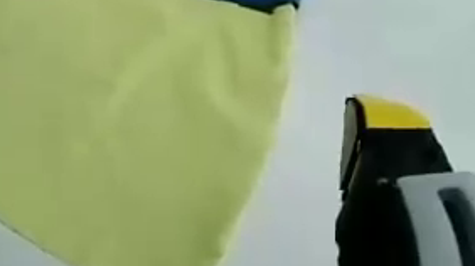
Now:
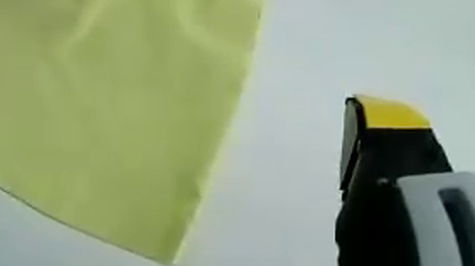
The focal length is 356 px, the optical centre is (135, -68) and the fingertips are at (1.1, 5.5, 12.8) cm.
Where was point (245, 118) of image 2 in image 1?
[265, 185]
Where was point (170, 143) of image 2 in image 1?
[195, 207]
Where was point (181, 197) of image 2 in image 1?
[202, 256]
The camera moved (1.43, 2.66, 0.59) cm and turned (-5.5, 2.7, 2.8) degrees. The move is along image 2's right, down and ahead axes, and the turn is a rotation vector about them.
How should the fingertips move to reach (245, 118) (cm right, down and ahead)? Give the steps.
Match in image 1: (265, 185)
Lens distortion: too large to triangulate
Depth by eye: about 17.7 cm
Right of the camera: about 6.2 cm
Down from the camera: about 10.7 cm
From the fingertips = (right, down, depth) - fingertips = (6.2, 10.7, 17.7) - (1.1, 5.5, 12.8) = (5.1, 5.2, 4.9) cm
Would the fingertips close on that exact spot? no
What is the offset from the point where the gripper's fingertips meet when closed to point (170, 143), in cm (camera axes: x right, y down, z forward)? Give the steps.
Match in image 1: (195, 207)
Lens distortion: too large to triangulate
Depth by eye: about 17.1 cm
Right of the camera: about 1.9 cm
Down from the camera: about 11.7 cm
From the fingertips = (right, down, depth) - fingertips = (1.9, 11.7, 17.1) - (1.1, 5.5, 12.8) = (0.8, 6.2, 4.3) cm
Would the fingertips close on that exact spot? no
